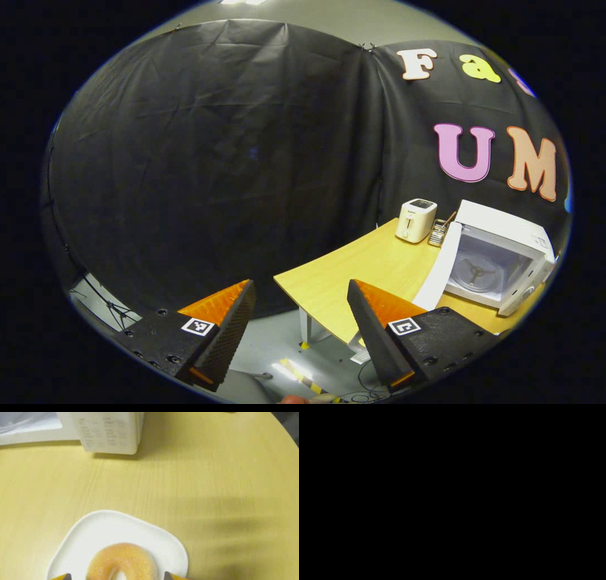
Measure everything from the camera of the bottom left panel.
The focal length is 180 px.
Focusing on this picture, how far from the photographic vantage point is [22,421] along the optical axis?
0.252m

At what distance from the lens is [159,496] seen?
224mm

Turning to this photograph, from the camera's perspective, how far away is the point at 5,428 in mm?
247

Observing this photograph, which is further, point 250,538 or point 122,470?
point 122,470

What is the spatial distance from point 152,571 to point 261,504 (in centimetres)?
18.7

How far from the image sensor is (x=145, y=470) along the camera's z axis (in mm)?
246

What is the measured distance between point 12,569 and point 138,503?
19.9 centimetres

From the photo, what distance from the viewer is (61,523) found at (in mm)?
199

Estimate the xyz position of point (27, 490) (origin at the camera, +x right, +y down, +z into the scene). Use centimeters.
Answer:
(-18.9, -1.3, 22.5)

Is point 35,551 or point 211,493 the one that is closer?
point 35,551

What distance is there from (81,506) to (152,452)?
0.141 meters

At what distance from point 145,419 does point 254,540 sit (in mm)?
300

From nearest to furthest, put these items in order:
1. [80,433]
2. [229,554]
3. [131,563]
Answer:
[131,563] → [229,554] → [80,433]

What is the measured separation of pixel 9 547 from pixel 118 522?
16.3cm

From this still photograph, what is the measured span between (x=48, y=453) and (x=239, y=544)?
1.104ft

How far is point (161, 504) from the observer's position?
217mm

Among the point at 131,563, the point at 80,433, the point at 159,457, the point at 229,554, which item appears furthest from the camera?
the point at 159,457

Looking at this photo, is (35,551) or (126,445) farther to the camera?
(126,445)

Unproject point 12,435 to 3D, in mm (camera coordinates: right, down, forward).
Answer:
(-259, -144, 245)

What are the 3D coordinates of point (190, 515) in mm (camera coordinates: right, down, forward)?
(51, 26, 210)

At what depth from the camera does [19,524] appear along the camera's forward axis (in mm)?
194

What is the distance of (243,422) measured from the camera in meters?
0.328

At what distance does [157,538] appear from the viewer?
7.47 inches
